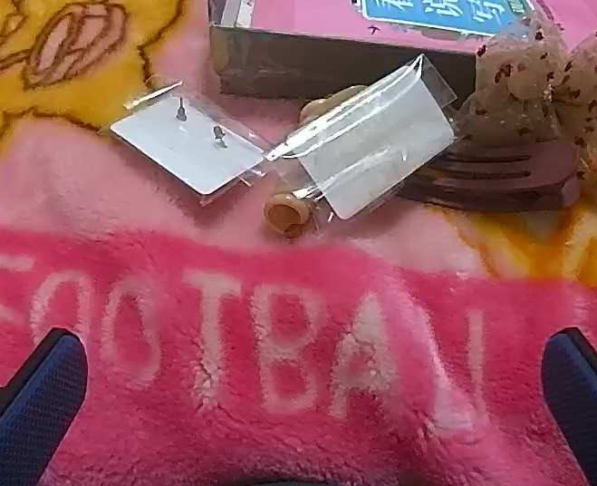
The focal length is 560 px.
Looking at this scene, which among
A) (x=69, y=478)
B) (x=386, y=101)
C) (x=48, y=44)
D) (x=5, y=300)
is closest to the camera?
(x=69, y=478)

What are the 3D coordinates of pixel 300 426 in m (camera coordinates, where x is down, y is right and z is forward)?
(0.064, 0.000, 0.187)

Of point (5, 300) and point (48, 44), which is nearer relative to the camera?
point (5, 300)

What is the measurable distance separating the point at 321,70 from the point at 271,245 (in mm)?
93

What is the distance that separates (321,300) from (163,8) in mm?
223

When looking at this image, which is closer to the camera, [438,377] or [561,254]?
[438,377]

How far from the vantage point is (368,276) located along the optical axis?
0.21 m

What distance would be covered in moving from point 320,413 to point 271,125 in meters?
0.14

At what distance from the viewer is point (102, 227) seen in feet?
0.72

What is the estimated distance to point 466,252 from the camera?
0.23 meters

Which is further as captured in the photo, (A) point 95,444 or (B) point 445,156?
(B) point 445,156

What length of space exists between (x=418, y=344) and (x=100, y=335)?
11.7cm

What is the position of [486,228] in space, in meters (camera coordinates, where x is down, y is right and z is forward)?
(-0.005, 0.082, 0.234)

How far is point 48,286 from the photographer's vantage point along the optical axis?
20.6 centimetres

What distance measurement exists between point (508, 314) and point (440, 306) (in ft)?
0.09

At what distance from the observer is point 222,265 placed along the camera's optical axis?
0.21 m

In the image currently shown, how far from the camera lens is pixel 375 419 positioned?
0.616 ft

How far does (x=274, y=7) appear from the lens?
1.051 ft

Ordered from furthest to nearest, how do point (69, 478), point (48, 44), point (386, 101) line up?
point (48, 44)
point (386, 101)
point (69, 478)

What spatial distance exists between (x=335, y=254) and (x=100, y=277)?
0.304 ft

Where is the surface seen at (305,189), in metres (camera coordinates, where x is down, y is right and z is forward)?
(-0.021, 0.003, 0.216)

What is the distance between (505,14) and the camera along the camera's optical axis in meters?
0.33

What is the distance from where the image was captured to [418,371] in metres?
0.19
